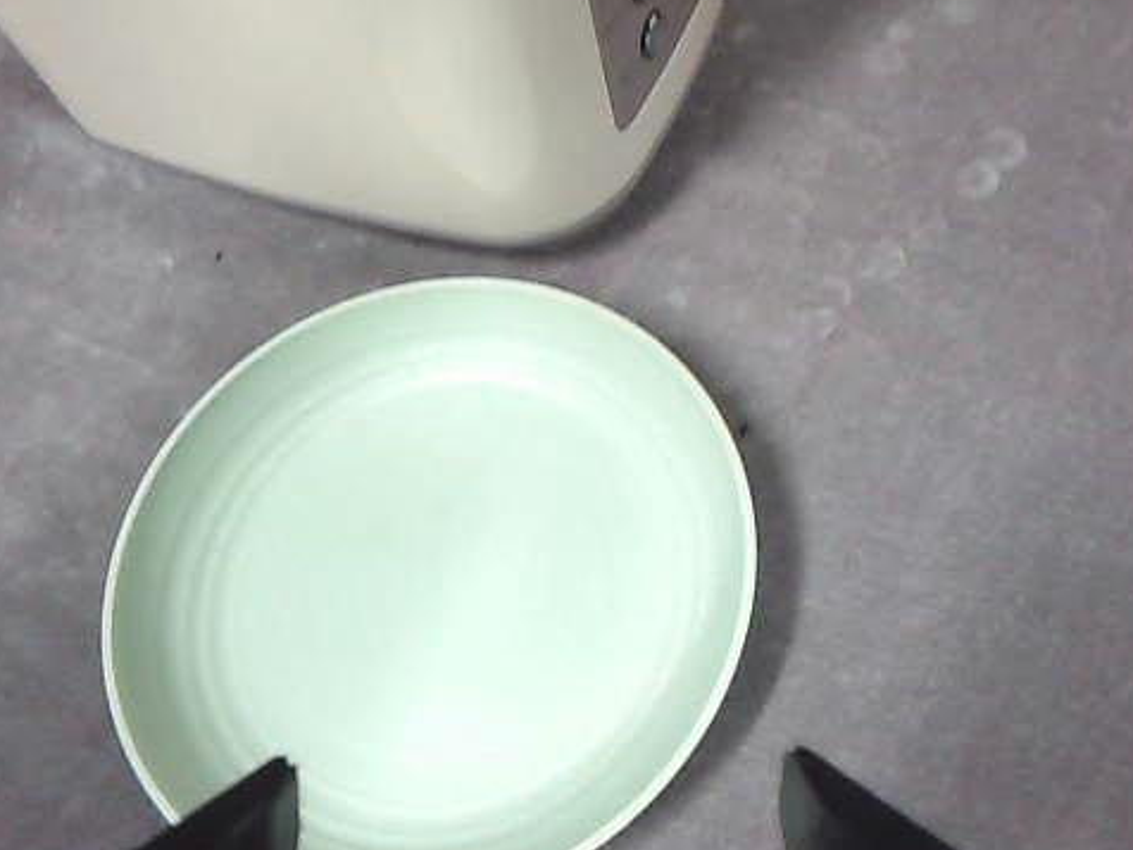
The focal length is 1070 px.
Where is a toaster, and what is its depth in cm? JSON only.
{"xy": [484, 103], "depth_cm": 30.5}
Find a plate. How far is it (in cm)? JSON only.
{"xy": [436, 555], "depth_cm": 34.2}
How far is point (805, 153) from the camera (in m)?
0.38
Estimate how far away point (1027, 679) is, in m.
0.29
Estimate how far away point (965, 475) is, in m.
0.32
